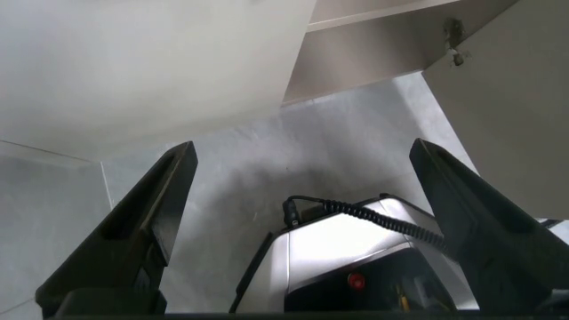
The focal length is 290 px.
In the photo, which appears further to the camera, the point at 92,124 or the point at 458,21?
the point at 458,21

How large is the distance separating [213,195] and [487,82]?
666 mm

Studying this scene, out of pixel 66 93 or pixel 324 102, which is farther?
pixel 324 102

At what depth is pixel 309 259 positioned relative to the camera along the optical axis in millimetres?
498

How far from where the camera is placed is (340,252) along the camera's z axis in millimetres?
504

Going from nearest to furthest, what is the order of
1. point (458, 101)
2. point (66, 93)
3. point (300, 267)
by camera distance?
point (66, 93) → point (300, 267) → point (458, 101)

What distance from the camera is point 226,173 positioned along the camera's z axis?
738 millimetres

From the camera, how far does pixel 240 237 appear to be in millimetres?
722

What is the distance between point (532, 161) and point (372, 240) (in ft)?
1.262

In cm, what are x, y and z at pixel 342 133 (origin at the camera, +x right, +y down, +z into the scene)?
(16.3, -8.5, 80.7)

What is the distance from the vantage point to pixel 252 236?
72.7cm

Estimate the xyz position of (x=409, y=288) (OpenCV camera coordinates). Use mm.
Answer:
(223, 222, 511)

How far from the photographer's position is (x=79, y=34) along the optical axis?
235 mm

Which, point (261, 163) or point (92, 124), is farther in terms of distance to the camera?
point (261, 163)

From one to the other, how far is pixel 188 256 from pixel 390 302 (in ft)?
1.521

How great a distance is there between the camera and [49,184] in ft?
1.642

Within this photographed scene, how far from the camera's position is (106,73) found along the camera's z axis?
0.301 metres

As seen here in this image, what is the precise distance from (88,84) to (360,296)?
0.507m

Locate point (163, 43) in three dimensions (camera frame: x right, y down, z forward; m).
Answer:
(-0.120, -0.120, 0.282)

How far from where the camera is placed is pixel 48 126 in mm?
378

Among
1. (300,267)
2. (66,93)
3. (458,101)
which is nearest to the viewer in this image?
(66,93)

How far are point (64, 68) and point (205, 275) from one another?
0.558 m

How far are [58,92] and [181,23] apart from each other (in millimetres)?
164
